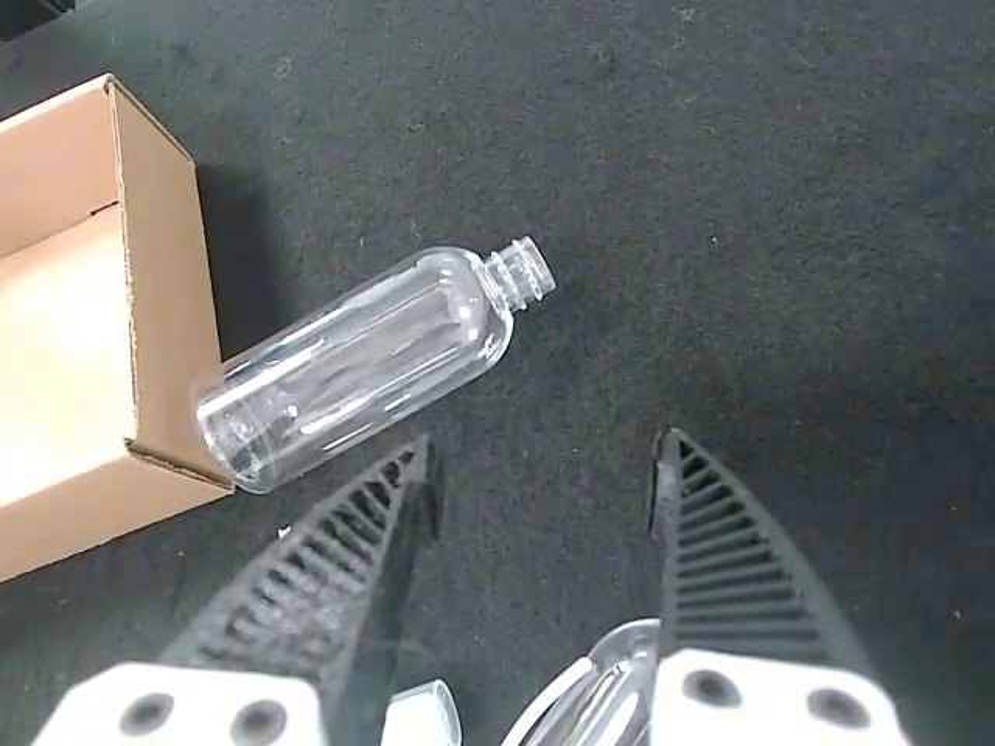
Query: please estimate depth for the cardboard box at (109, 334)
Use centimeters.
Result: 28 cm
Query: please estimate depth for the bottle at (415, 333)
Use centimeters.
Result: 20 cm
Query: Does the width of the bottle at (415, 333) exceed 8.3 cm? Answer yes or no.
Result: No
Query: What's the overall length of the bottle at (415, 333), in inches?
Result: 4 in
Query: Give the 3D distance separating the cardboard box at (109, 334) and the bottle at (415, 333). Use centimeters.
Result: 15 cm
